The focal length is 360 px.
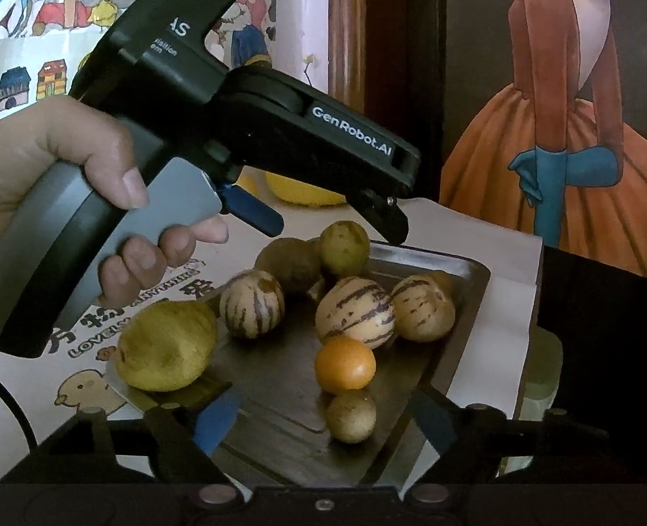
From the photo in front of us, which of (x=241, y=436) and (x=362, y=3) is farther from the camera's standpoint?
(x=362, y=3)

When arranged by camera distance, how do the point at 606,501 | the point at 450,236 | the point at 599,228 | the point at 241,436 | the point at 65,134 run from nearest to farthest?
the point at 606,501
the point at 65,134
the point at 241,436
the point at 450,236
the point at 599,228

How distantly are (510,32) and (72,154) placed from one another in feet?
2.716

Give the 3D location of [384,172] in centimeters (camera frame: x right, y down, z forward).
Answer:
(2.3, -3.4, 13.3)

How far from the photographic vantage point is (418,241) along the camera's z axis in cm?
45.2

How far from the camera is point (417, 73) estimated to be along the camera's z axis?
744 millimetres

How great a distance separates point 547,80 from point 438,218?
1.427ft

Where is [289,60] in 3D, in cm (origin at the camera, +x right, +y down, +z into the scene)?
(-6.6, -40.1, 63.5)

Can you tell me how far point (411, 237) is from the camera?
0.460 meters

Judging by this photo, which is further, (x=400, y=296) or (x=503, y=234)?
(x=503, y=234)

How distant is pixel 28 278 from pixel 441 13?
2.898ft

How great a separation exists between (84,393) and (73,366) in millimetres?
37

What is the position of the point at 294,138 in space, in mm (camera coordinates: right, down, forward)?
(-11, -47, 130)

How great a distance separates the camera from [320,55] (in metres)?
0.632

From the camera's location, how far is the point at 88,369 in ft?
0.708

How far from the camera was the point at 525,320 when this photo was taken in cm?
27.9

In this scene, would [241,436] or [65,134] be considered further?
[241,436]

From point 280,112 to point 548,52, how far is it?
764 mm

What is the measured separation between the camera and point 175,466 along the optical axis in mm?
58

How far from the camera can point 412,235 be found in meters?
0.470

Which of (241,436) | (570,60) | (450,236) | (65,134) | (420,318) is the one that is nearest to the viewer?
(65,134)

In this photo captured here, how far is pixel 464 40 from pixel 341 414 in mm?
810

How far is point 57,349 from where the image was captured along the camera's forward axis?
233 mm
